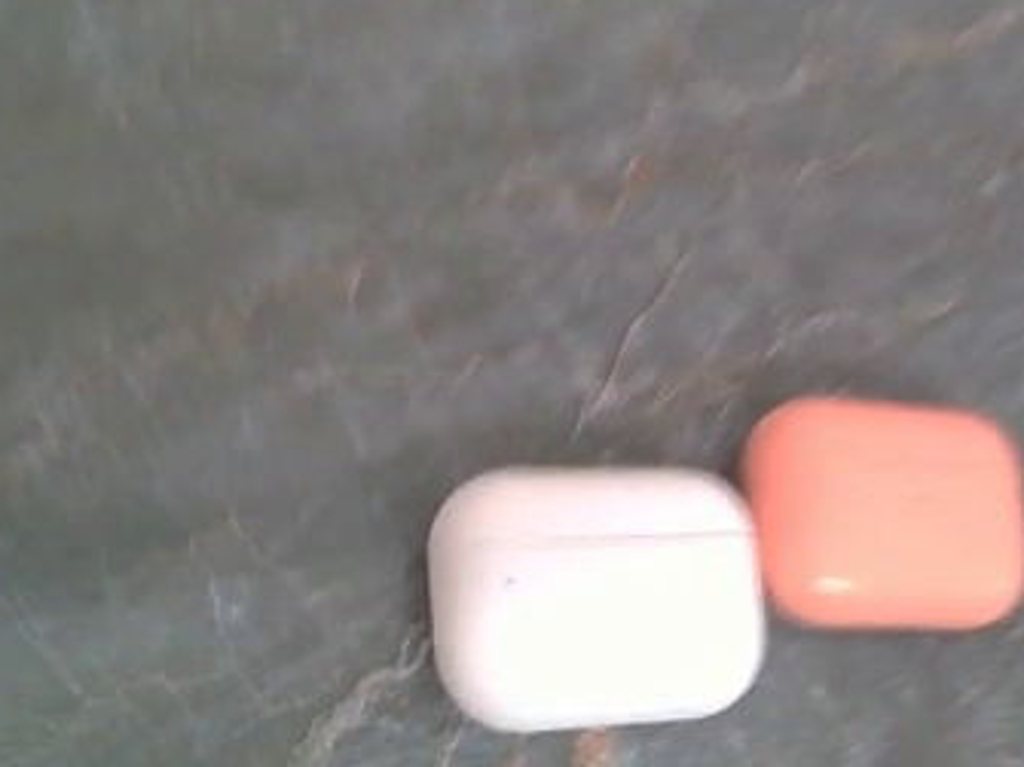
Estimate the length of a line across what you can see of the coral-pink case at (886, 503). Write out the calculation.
True size ≈ 4.4 cm
Opposite edges: (883, 626), (890, 400)
Size in the image = √((890 − 883)² + (626 − 400)²) = 226 px
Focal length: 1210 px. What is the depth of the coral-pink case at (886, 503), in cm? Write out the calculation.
Depth = focal length × true size / size in the image = 1210 × 4.4 / 226 = 23.6 cm
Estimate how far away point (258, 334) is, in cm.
21.8
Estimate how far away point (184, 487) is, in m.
0.20
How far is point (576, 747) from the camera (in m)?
0.21
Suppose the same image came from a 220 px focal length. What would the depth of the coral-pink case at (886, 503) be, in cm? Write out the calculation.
Depth = focal length × true size / size in the image = 220 × 4.4 / 226 = 4.3 cm
